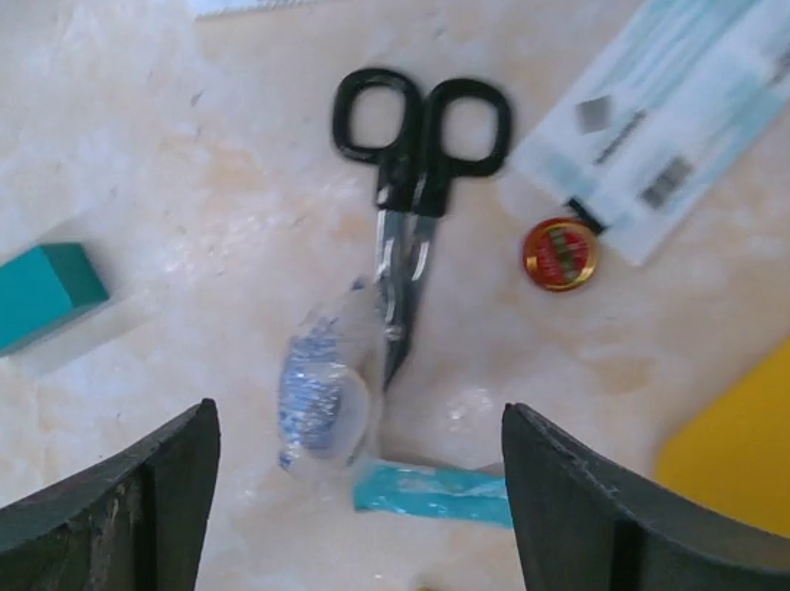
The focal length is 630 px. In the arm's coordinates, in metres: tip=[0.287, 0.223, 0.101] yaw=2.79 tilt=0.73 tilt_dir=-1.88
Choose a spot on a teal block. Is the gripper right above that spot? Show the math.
Teal block: pixel (43, 289)
Going straight down, the gripper lands at: (370, 364)
Gap right in the picture ~ -0.111 m
Gap up in the picture ~ 0.025 m
Picture right, in the arm's axes = (cos(yaw), sin(yaw)) = (cos(2.79), sin(2.79)) = (-0.939, 0.344)
Picture up, in the arm's axes = (-sin(yaw), cos(yaw)) = (-0.344, -0.939)
Move = gap right * picture right + gap up * picture up = -0.111 * (-0.939, 0.344) + 0.025 * (-0.344, -0.939) = (0.096, -0.062) m
New position = tip + move = (0.287, 0.223) + (0.096, -0.062) = (0.383, 0.161) m
Distance to move = sqrt(0.096**2 + (-0.062)**2) = 0.114 m
Lined up (within 0.02 m)? 0.114 >= 0.02, so no
